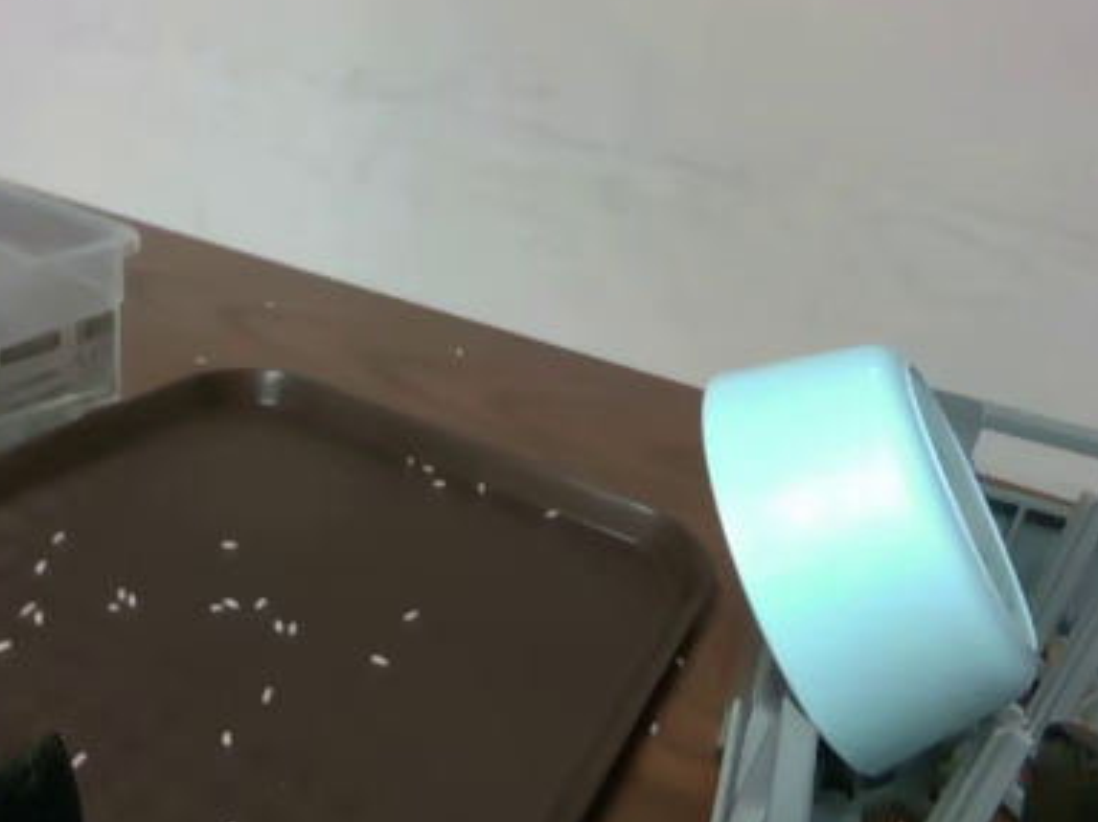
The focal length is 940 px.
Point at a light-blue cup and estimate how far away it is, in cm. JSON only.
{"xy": [863, 541], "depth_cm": 20.1}
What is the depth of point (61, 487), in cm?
41.7
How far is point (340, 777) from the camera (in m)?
0.30
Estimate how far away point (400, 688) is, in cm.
34.3
